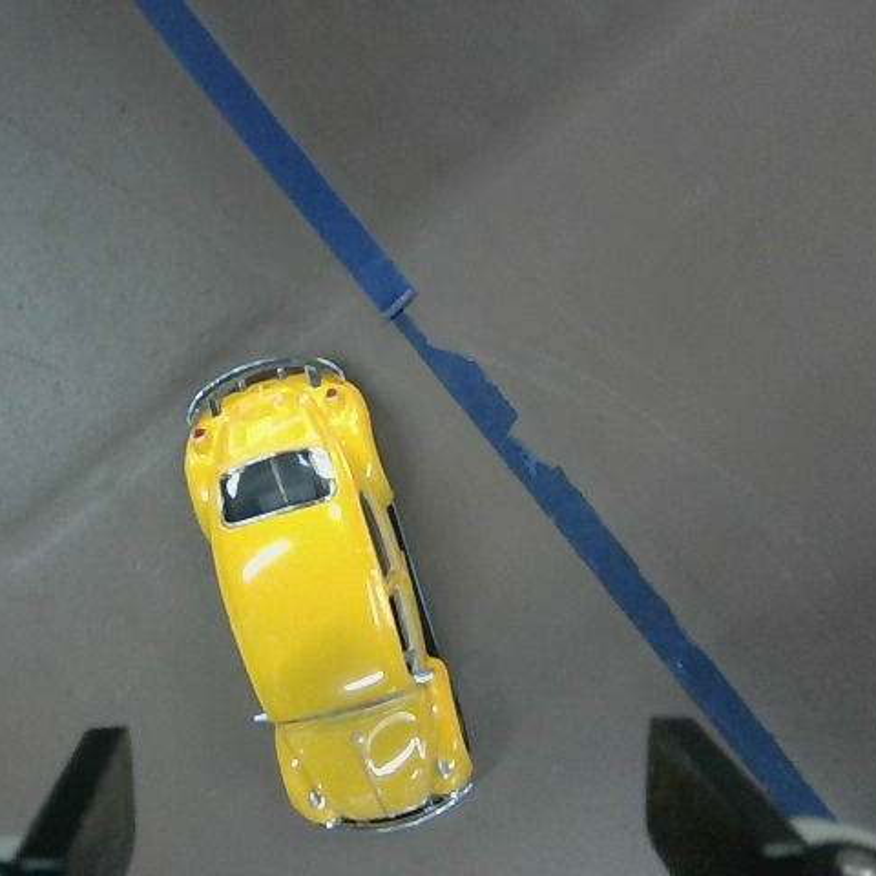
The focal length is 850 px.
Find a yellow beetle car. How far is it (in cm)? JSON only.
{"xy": [287, 479], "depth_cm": 19.3}
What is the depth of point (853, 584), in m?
0.218
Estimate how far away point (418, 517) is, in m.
0.226
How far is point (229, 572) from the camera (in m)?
0.192
